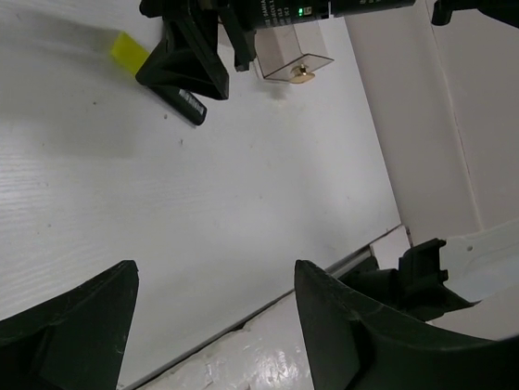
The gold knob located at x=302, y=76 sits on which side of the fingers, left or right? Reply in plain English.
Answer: right
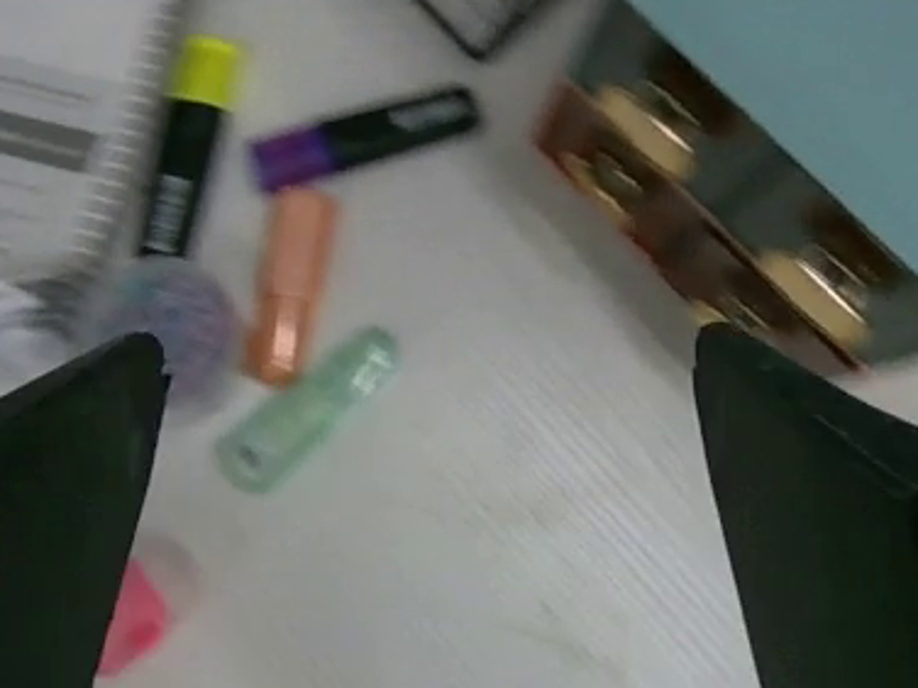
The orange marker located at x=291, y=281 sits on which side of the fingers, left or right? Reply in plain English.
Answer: left
